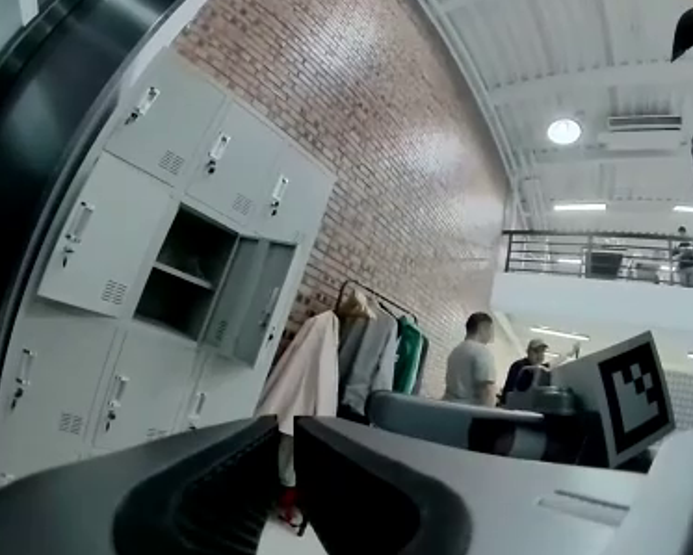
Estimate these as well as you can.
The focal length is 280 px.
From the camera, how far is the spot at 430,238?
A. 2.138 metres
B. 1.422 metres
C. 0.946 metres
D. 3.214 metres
D
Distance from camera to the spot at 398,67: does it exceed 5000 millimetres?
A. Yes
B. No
B
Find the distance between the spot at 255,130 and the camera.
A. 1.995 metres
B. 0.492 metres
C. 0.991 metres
C
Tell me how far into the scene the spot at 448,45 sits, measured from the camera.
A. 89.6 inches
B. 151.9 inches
B
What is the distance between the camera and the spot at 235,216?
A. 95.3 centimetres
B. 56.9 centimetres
A
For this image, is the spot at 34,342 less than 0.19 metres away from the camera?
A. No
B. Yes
A
